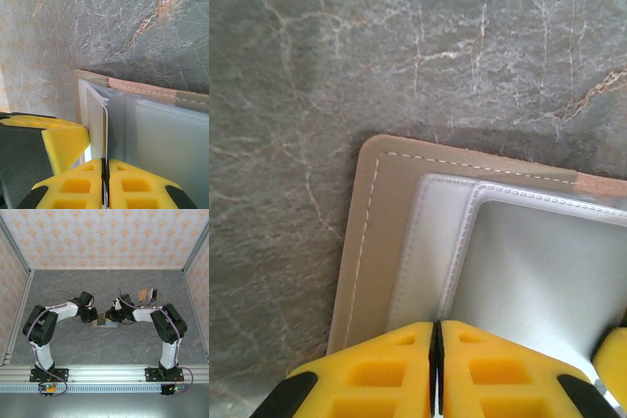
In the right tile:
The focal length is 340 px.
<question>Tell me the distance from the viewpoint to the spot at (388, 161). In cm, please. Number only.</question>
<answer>7.6</answer>
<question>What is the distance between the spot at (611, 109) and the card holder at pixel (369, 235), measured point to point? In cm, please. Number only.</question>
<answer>8.4</answer>
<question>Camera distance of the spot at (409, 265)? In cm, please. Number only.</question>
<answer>8.6</answer>
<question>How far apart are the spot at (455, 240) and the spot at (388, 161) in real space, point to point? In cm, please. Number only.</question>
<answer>2.7</answer>
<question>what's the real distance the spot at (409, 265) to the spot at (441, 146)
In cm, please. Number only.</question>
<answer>3.0</answer>
